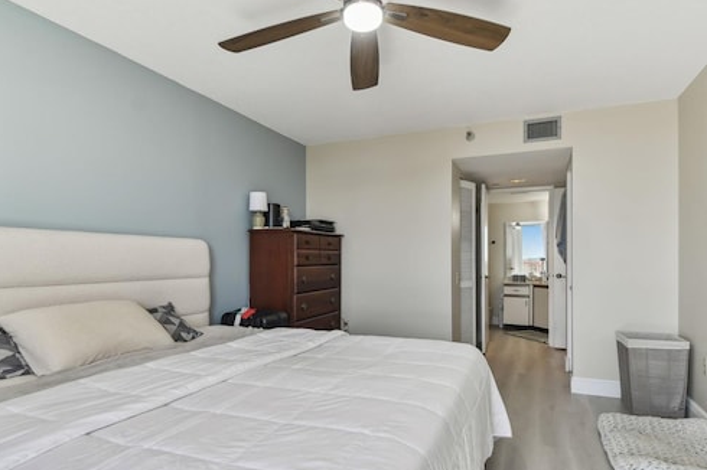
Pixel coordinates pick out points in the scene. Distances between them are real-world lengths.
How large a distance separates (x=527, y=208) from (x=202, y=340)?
6517 millimetres

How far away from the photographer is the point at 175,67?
284cm

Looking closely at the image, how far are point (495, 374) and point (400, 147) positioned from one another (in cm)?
260

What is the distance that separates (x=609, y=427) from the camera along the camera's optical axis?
8.31 ft

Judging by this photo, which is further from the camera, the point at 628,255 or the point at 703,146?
the point at 628,255

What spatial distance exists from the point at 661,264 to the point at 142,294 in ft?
13.3

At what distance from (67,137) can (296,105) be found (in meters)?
1.75

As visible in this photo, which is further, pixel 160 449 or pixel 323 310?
pixel 323 310

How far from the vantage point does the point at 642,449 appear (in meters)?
2.17

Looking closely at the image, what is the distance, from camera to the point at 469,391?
167 cm

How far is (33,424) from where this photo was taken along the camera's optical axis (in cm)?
109

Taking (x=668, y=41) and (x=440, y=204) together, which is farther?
(x=440, y=204)

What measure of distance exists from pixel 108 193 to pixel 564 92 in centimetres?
343

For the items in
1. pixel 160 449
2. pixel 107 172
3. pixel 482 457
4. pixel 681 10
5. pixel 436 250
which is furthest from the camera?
pixel 436 250

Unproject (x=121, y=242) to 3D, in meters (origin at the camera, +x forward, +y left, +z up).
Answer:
(2.48, 1.44, -0.06)

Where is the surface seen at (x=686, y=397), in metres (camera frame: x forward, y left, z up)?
(2.85, -2.49, -1.22)

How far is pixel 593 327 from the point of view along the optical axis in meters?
3.46

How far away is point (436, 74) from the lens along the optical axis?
2913 mm

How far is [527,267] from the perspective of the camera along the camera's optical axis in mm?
7275

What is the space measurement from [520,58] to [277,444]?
2713 mm

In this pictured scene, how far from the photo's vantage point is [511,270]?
7344 mm

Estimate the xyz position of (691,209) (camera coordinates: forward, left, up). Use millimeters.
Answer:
(2936, -2545, 184)

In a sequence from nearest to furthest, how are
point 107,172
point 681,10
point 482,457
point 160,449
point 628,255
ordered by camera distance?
point 160,449, point 482,457, point 681,10, point 107,172, point 628,255
